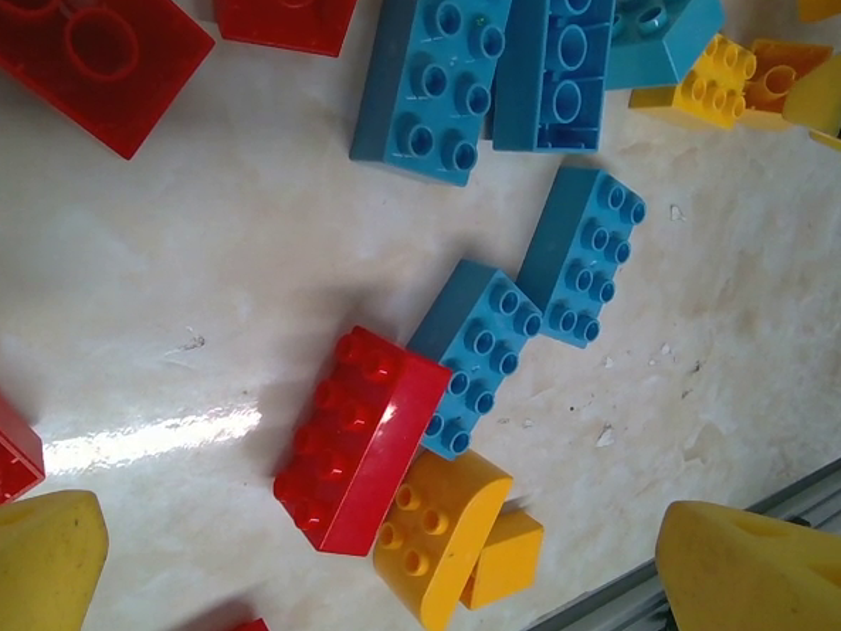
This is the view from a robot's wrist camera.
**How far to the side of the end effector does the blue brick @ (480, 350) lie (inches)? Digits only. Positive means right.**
1.3

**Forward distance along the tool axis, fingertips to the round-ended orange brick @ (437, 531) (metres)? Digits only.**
0.071

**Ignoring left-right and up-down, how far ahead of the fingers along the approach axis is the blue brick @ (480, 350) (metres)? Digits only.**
0.095

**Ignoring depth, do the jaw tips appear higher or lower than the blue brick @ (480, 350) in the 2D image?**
lower

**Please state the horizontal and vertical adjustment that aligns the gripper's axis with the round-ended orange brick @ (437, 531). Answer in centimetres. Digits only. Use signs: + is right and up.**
(1.9, -7.6)

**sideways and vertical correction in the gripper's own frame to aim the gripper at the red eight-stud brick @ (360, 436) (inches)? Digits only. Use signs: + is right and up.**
(-0.2, -1.2)

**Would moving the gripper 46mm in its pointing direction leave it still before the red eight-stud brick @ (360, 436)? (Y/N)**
Y

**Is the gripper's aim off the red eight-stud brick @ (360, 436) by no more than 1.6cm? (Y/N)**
N

